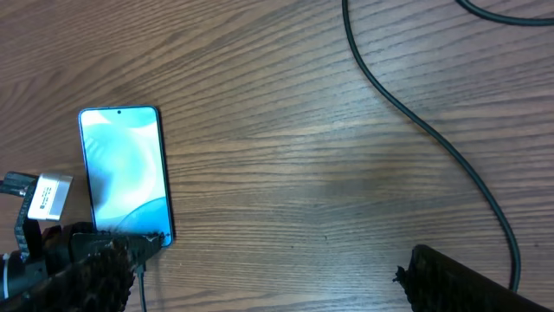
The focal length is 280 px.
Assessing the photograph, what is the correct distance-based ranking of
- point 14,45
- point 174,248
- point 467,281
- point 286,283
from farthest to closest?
point 14,45 → point 174,248 → point 286,283 → point 467,281

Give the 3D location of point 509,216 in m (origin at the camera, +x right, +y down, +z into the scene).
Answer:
(0.185, 0.048, 0.219)

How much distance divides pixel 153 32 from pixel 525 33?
1.104 feet

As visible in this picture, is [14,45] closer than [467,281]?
No

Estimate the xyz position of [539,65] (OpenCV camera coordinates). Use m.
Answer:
(0.194, -0.065, 0.204)

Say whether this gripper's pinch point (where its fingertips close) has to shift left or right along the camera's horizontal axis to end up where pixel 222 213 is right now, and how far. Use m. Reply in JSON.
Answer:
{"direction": "left", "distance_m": 0.055}

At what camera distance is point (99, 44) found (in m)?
0.33

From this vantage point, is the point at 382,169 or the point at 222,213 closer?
the point at 382,169

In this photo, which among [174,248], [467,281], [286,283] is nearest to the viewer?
[467,281]

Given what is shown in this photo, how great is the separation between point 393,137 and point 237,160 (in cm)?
14.9

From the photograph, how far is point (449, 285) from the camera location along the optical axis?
7.4cm

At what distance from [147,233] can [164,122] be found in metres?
0.13

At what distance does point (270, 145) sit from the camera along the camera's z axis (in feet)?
0.91

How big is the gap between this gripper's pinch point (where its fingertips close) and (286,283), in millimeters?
214

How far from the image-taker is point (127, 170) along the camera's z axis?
1.041 feet

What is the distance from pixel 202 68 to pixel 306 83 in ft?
0.37

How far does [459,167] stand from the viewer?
22.7 centimetres

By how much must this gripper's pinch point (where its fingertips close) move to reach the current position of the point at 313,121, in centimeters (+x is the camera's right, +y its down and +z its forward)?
(3.7, -6.5, 16.6)

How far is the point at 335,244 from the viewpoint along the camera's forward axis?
266mm

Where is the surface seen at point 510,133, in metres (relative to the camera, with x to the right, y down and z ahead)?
(0.181, -0.016, 0.214)

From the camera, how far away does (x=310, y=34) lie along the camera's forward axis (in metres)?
0.25

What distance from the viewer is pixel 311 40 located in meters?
0.26

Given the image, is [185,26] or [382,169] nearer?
[382,169]

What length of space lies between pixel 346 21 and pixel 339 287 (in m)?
0.24

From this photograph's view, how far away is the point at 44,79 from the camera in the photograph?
1.208 ft

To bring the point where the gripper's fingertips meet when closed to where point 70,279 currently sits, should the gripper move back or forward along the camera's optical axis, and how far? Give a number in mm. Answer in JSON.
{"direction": "back", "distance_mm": 28}

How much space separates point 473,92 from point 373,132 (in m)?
0.08
